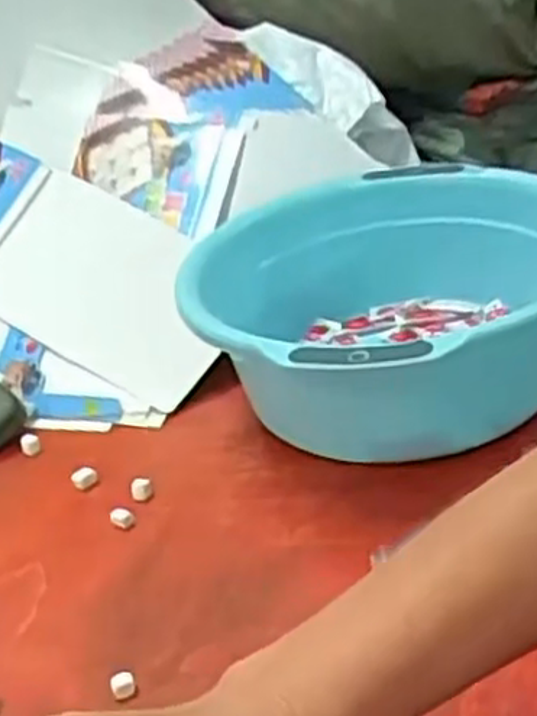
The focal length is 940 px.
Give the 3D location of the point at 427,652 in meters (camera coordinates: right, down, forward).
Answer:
(0.055, 0.101, 0.308)

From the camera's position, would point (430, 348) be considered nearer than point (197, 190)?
Yes

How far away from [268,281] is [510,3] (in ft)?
1.204

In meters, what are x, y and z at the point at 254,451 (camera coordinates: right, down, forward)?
(-0.010, 0.067, 0.669)

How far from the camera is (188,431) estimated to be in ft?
2.300

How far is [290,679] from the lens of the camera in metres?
0.304

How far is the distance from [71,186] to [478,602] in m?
0.615

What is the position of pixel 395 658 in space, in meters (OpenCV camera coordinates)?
(0.043, 0.102, 0.304)

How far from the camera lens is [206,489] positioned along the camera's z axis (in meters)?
0.640

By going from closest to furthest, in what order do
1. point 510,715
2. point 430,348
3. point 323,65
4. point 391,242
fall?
point 510,715 < point 430,348 < point 391,242 < point 323,65

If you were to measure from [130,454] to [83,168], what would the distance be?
0.999 ft

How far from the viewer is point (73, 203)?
2.732 feet

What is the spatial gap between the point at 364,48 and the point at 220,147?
0.162m

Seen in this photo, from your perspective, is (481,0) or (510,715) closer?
(510,715)

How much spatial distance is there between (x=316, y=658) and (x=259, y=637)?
220 millimetres

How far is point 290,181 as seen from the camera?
2.920 ft

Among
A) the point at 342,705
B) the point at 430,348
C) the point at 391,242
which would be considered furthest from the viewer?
the point at 391,242

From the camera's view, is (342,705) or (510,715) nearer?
(342,705)

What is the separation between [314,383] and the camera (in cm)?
62.8

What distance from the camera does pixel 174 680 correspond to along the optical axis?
505 mm

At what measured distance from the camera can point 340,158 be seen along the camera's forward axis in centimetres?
88.6

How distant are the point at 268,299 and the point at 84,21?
343 millimetres

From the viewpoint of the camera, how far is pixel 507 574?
322 mm
